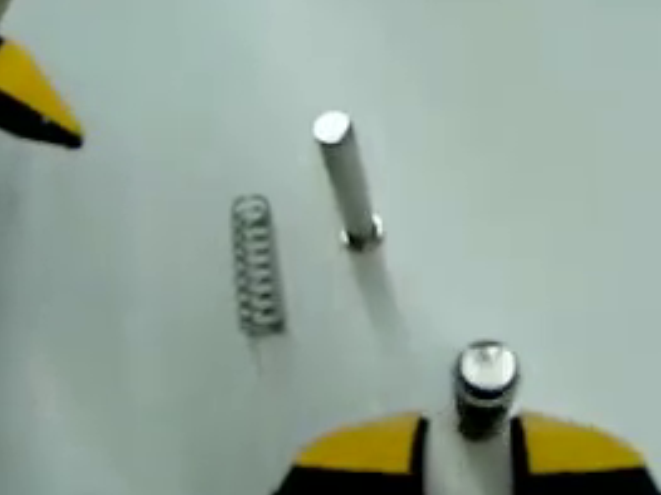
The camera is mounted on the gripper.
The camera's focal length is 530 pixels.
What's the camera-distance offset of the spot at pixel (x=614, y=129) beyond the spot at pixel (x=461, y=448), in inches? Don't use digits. Two inches.
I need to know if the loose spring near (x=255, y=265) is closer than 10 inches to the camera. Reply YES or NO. YES.
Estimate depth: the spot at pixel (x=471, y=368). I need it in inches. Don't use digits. Four inches.
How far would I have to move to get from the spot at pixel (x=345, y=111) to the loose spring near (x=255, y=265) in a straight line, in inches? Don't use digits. Three inches.
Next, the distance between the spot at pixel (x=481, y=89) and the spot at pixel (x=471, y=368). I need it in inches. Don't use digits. Six inches.
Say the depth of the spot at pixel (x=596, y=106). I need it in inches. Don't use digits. Eight inches.
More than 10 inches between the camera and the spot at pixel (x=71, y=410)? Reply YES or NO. NO.
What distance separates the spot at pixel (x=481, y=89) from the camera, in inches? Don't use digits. Nine inches.
